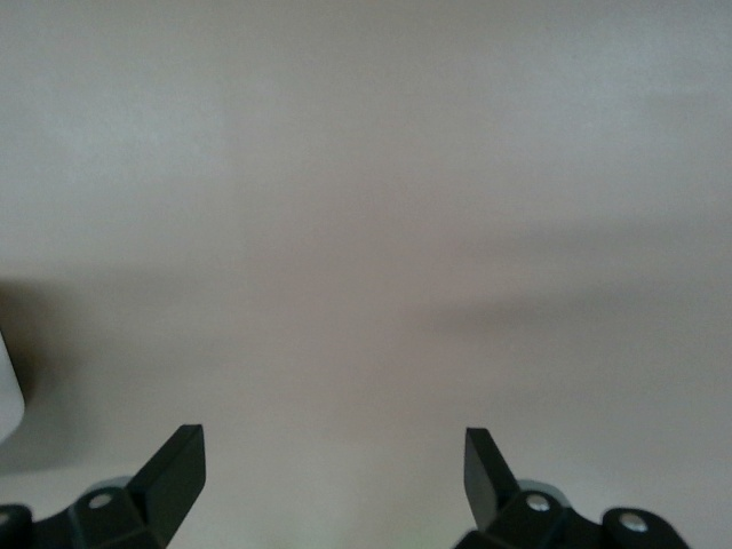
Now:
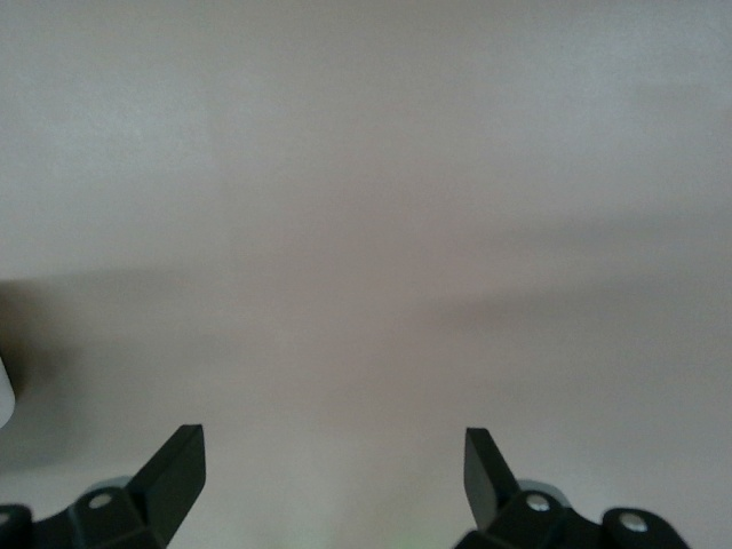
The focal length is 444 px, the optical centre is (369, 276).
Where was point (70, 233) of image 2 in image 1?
[83, 237]
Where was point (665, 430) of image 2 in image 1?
[674, 437]
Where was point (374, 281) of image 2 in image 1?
[386, 287]
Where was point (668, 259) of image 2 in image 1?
[677, 265]
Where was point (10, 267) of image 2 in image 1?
[23, 270]
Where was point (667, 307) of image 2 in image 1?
[676, 313]
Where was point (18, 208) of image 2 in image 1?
[33, 212]
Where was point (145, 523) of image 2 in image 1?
on the gripper
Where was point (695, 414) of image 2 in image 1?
[704, 421]
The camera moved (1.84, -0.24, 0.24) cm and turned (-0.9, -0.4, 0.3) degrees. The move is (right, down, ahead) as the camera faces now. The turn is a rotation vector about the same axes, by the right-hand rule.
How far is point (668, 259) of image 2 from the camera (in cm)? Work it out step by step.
In image 1: (677, 265)
Lens distortion: small
With the camera's turn undone = (677, 265) rotated by (0.9, 0.4, -0.3) degrees = (682, 256)
Disparity in x = 682 − 668 = 14 px
Pixels from centre = 682 − 369 = 313 px
Depth = (focal length × move right − pixels from centre × move ahead) ÷ disparity = (444 × 1.84 − 313 × 0.24) ÷ 14 = (816.96 − 75.12) ÷ 14 = 741.84 ÷ 14 = 53.0 cm
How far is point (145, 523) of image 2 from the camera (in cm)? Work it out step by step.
In image 1: it moves with the camera, so can't triangulate
Depth by eye ≈ 11.5 cm
